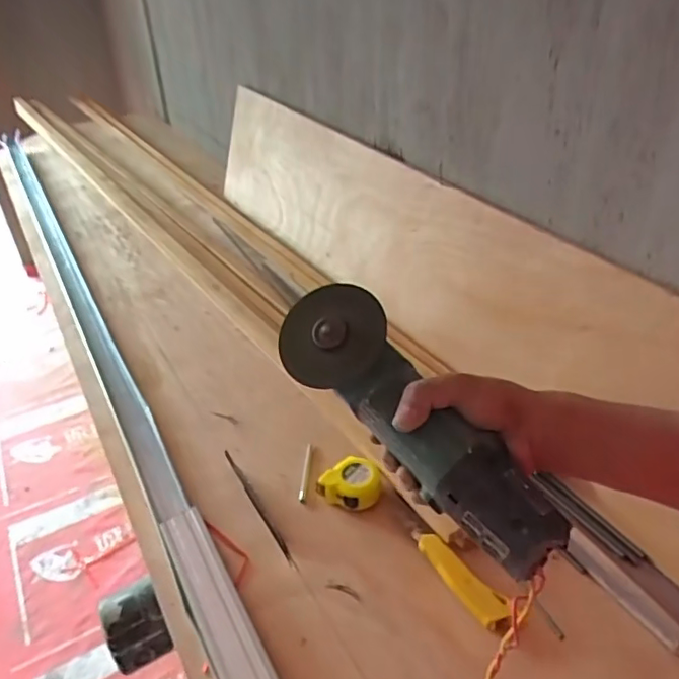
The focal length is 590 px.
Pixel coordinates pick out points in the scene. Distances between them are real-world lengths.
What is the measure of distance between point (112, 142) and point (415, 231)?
1.789m

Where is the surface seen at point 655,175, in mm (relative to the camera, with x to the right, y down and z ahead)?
(347, -180, 645)

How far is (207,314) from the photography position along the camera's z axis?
50.57 inches

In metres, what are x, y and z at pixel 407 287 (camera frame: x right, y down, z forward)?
(0.126, -0.096, 1.079)

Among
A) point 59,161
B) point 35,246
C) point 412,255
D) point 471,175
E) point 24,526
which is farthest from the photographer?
point 59,161

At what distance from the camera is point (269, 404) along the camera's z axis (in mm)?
993

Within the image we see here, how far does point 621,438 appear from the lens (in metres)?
0.429

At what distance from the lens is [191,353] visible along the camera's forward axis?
1.162m

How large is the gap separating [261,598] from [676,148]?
681 mm

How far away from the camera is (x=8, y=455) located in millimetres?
2197

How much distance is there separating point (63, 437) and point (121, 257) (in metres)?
1.056

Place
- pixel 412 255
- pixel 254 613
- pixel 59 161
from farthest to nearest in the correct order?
pixel 59 161
pixel 412 255
pixel 254 613

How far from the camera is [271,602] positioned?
702 millimetres

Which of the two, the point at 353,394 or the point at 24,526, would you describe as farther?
the point at 24,526

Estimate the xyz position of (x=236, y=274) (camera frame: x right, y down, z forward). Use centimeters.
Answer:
(-24.7, -15.7, 141.1)

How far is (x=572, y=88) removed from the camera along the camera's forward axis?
0.663 meters

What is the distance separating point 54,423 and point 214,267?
130.4cm

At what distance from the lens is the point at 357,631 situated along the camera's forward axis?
0.672 metres

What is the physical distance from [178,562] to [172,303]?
722 millimetres

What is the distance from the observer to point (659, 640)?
642 millimetres

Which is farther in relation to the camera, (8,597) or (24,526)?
(24,526)

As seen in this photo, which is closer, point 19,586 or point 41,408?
point 19,586

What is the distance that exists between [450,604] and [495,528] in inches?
12.82
